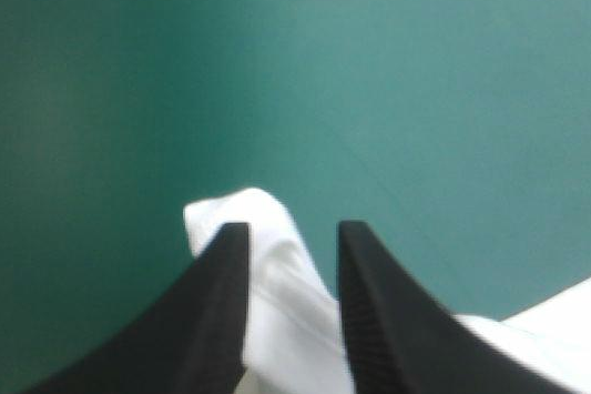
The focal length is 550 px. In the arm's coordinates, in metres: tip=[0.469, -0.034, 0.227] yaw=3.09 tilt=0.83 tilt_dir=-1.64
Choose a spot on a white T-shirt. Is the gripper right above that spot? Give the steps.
White T-shirt: pixel (287, 332)
Going straight down, the gripper lands at: (296, 325)
Offset right in the picture ≈ -0.004 m
Offset up in the picture ≈ -0.003 m
Picture right, in the arm's axes = (cos(yaw), sin(yaw)) = (cos(3.09), sin(3.09)) = (-0.999, 0.052)
Picture up, in the arm's axes = (-sin(yaw), cos(yaw)) = (-0.052, -0.999)
Move = offset right × picture right + offset up × picture up = -0.004 × (-0.999, 0.052) + (-0.003) × (-0.052, -0.999) = (0.004, 0.003) m
Goal = tip + move = (0.469, -0.034) + (0.004, 0.003) = (0.473, -0.031) m
Length of the move = √(0.004² + 0.003²) = 0.005 m
Lined up (within 0.02 m)? 0.005 < 0.02, so yes
